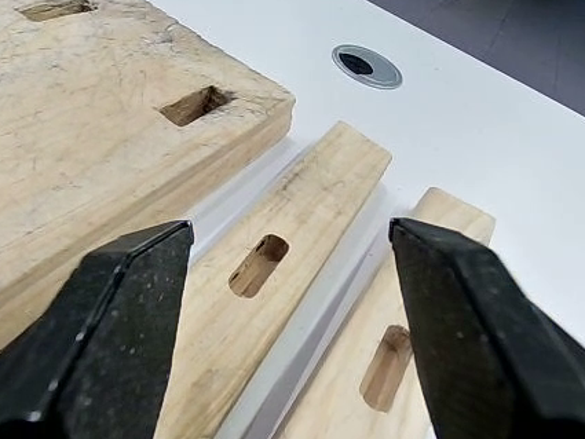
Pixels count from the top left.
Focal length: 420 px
Question: distance from camera to the point at [30, 194]? Use a full sentence.
Answer: The depth of the point at [30, 194] is 12.6 centimetres.

Question: In the actual world, the point at [417, 92] is how far from the point at [381, 366]? Use a full sentence.
Answer: A straight line from the point at [417, 92] to the point at [381, 366] would be 23.6 centimetres long.

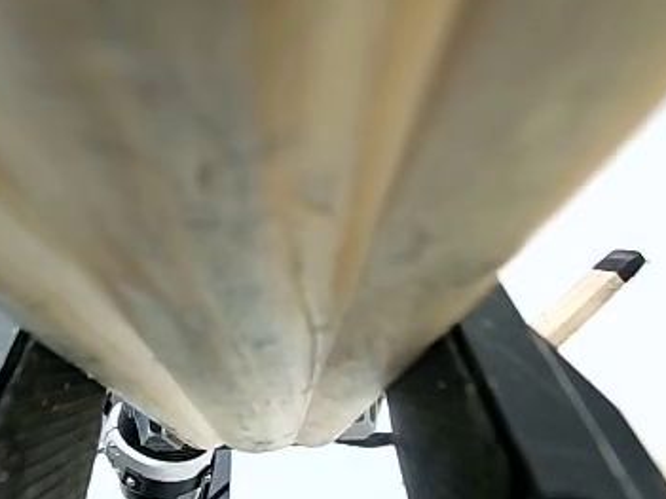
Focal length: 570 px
Question: distance from camera to the point at [241, 431]? Use a full sentence.
Answer: The depth of the point at [241, 431] is 9.3 centimetres.

Question: In the actual world, the point at [570, 272] is how far from the point at [228, 427]? Use a full sentence.
Answer: A straight line from the point at [570, 272] to the point at [228, 427] would be 47.0 centimetres long.

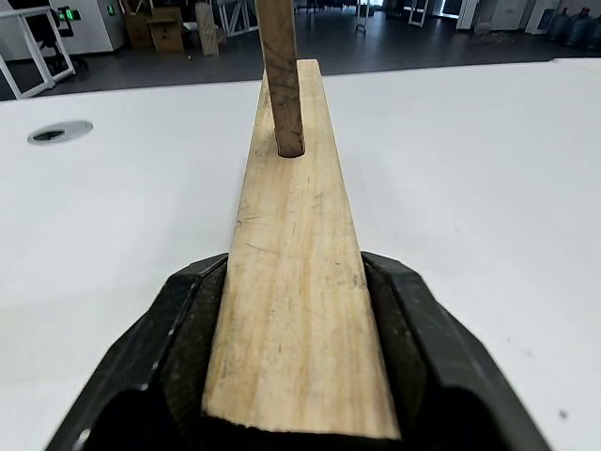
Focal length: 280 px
Question: distance from camera to the point at [29, 359]? Use a full sentence.
Answer: The depth of the point at [29, 359] is 11.7 centimetres.

Question: In the actual world, the point at [29, 359] is how far from the point at [130, 264]? Use a full sentence.
Answer: A straight line from the point at [29, 359] to the point at [130, 264] would be 5.7 centimetres long.

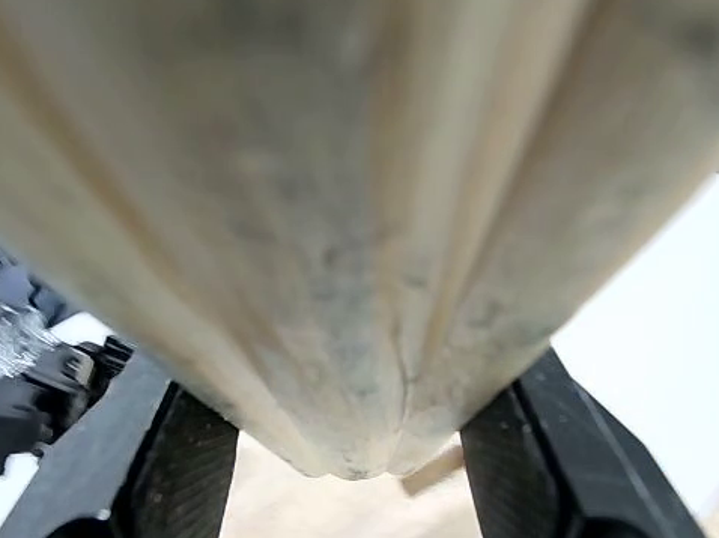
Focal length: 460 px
Question: distance from camera to the point at [384, 110]? Use a full sentence.
Answer: The depth of the point at [384, 110] is 3.6 centimetres.

Question: In the actual world, the point at [318, 217] is how far from the point at [682, 426]? Use a full sentence.
Answer: A straight line from the point at [318, 217] to the point at [682, 426] would be 25.1 centimetres long.

